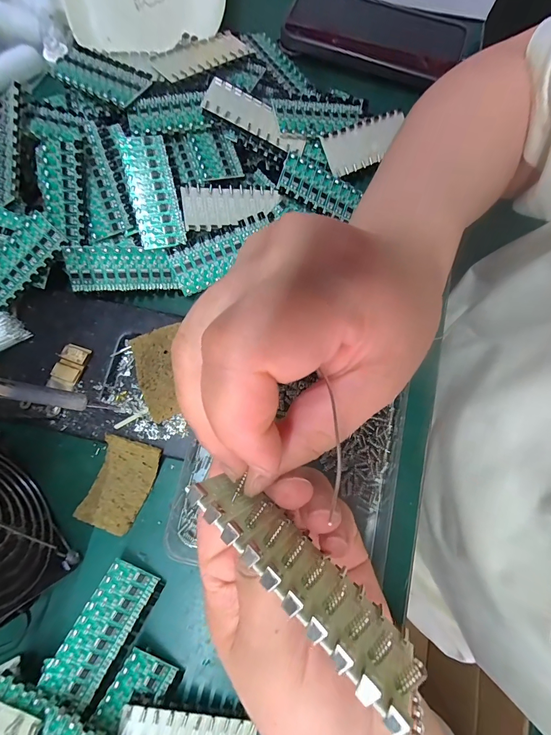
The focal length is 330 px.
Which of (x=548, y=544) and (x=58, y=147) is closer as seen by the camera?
(x=548, y=544)

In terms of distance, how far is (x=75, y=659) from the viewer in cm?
19.5

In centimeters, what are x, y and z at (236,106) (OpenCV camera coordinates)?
(-2.9, -19.2, 24.3)

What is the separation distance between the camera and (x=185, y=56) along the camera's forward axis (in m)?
0.255

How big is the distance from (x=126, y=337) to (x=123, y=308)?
2.3 cm

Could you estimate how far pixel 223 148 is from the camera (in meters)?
0.247

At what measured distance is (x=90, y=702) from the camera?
191 millimetres

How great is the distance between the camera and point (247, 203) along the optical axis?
250 mm

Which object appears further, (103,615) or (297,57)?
(297,57)

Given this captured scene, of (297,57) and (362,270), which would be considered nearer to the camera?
(362,270)

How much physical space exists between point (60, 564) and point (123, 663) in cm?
7.0

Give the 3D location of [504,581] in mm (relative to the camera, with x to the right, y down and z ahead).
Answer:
(119, 111, 171)

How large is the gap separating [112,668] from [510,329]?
0.318 metres

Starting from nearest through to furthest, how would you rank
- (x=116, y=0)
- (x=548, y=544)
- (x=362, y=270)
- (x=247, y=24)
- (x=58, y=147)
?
1. (x=362, y=270)
2. (x=548, y=544)
3. (x=58, y=147)
4. (x=116, y=0)
5. (x=247, y=24)

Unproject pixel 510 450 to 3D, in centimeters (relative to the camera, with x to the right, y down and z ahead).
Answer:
(13.6, 4.8, 19.2)

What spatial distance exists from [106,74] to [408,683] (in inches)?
14.67

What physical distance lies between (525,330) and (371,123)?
201 millimetres

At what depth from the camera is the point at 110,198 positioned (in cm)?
23.1

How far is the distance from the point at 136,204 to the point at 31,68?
19.1 cm

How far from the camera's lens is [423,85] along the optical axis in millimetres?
287

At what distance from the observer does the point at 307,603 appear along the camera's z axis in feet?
0.296

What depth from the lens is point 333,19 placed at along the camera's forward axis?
323 millimetres

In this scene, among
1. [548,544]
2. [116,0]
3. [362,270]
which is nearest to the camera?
[362,270]
